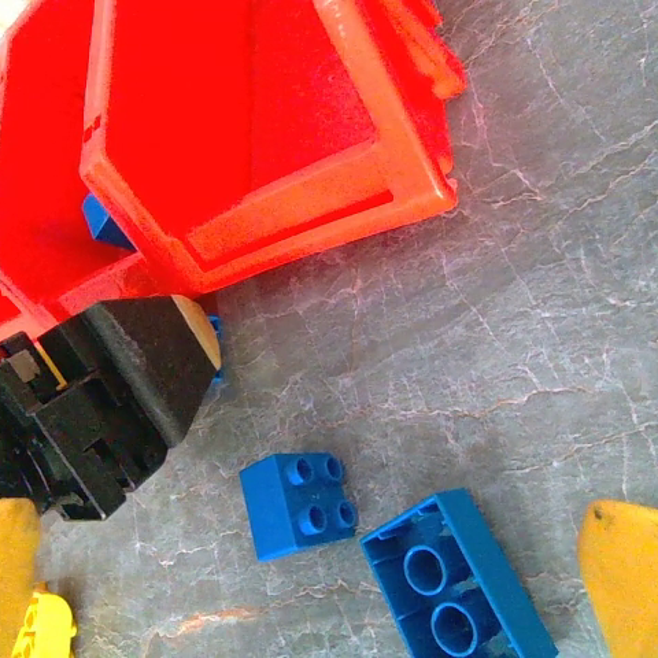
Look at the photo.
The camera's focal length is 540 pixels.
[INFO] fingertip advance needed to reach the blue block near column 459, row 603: 27 millimeters.
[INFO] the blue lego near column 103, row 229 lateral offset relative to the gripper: Left by 111 millimeters.
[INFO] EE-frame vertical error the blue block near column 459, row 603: Down by 58 millimeters.
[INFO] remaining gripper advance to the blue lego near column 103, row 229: 213 millimeters.
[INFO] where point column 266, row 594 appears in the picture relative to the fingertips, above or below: Below.
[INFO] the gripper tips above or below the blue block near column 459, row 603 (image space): Above.
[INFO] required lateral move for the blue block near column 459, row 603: Right.
